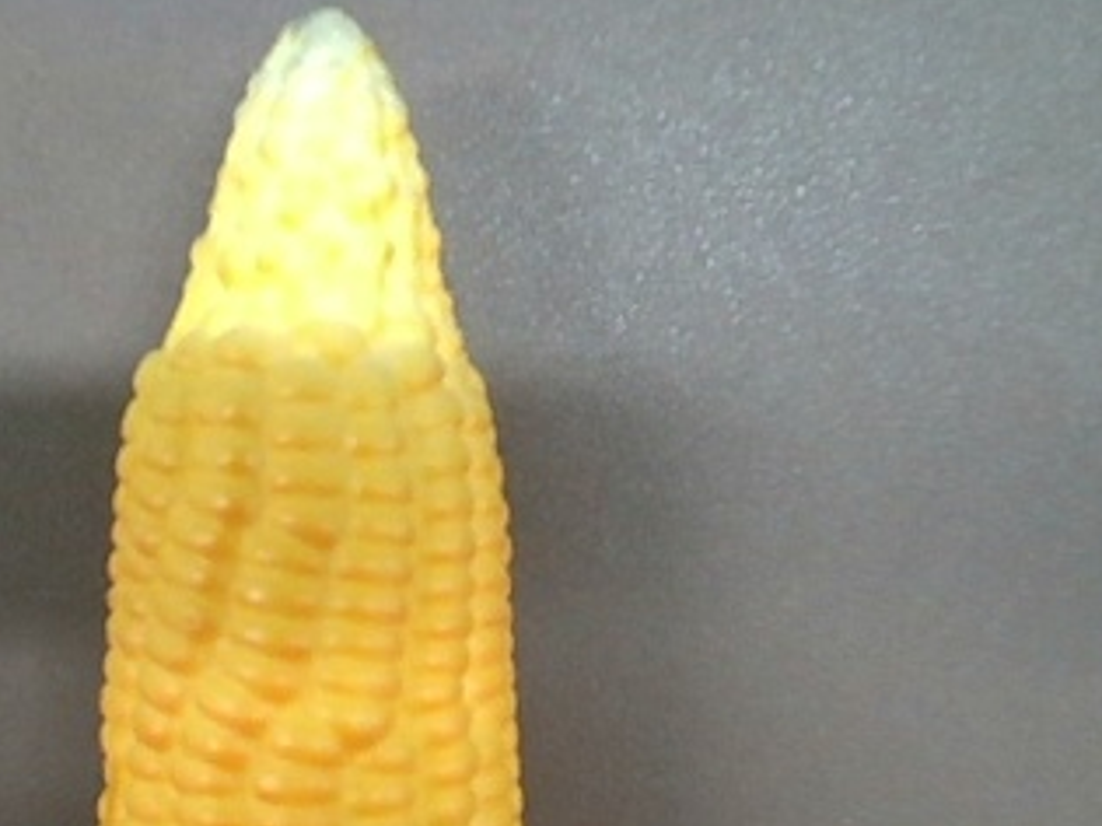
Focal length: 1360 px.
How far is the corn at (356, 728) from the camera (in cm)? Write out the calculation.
Real span ≈ 4.2 cm
Opposite edges: (103, 728), (516, 728)
Apparent span = 516 − 103 = 413 px
Depth = focal length × real span ÷ apparent span = 1360 × 4.2 ÷ 413 = 13.8 cm
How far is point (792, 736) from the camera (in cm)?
16.0
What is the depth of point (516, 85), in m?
0.148
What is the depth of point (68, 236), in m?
0.152
